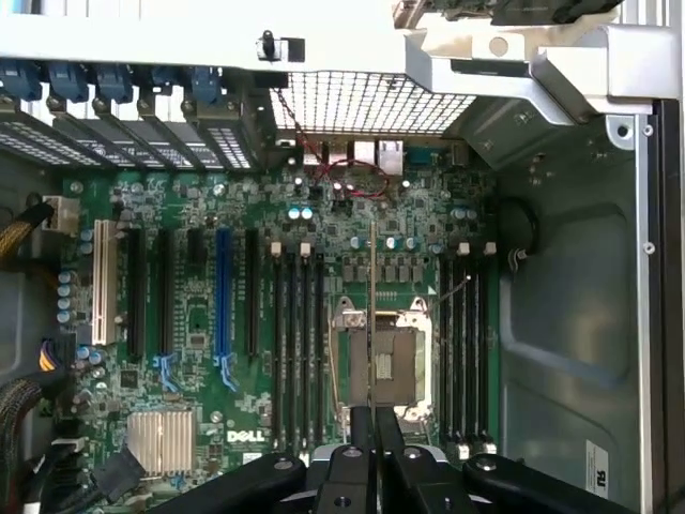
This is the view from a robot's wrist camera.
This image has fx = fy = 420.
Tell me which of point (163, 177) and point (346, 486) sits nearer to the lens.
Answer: Point (346, 486)
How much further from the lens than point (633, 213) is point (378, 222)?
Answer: Approx. 141 mm
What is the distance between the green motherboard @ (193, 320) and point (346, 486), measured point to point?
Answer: Approx. 242 mm
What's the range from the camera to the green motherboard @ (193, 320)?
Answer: Approx. 307 mm
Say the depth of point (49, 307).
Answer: Approx. 291 mm
